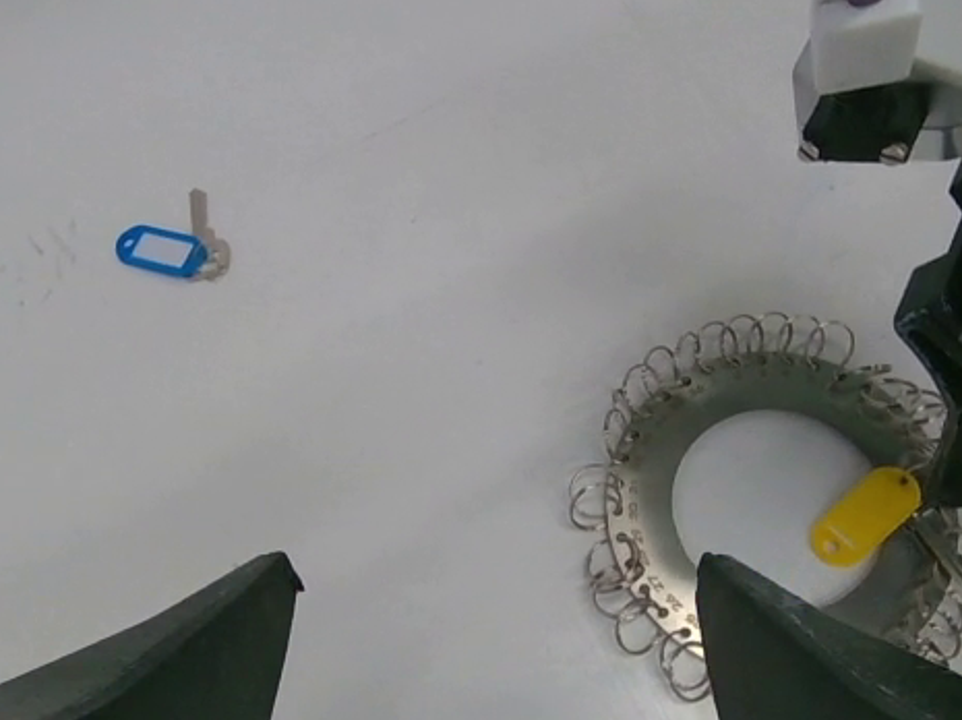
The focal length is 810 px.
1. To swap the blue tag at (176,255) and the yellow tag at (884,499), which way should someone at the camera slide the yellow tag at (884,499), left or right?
left
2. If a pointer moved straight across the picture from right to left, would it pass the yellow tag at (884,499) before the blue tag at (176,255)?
yes
